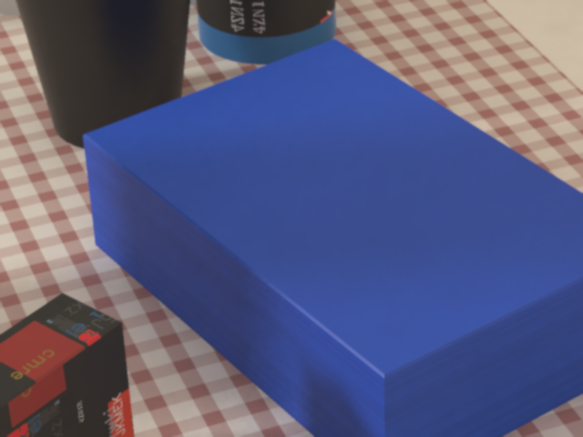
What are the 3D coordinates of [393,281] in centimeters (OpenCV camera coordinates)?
(3.6, 2.3, 66.9)

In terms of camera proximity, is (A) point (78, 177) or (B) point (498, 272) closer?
(B) point (498, 272)

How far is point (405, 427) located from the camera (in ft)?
2.113

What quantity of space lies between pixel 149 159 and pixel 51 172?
0.112 meters

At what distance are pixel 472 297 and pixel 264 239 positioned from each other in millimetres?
83

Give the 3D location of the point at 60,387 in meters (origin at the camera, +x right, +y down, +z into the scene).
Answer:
(-0.076, 0.056, 0.619)

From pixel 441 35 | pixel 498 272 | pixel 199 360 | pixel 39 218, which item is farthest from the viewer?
pixel 441 35

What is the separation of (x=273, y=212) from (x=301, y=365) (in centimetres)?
6.6

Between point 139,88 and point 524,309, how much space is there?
0.250 meters

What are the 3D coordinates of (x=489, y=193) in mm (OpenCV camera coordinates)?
(75, -10, 714)

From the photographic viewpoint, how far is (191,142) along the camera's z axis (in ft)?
2.467

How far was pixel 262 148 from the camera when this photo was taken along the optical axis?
0.746 m

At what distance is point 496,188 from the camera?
716 mm

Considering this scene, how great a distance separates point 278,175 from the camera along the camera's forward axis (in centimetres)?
73.0

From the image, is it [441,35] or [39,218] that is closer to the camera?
[39,218]

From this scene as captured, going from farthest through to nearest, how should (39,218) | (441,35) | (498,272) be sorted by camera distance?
(441,35) > (39,218) > (498,272)

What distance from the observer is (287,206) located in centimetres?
71.1

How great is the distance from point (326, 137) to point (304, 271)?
3.64 inches

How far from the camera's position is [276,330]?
0.679m

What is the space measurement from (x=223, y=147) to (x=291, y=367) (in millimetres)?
111

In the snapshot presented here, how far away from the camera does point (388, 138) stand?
74.9 centimetres

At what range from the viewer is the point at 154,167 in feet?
2.420
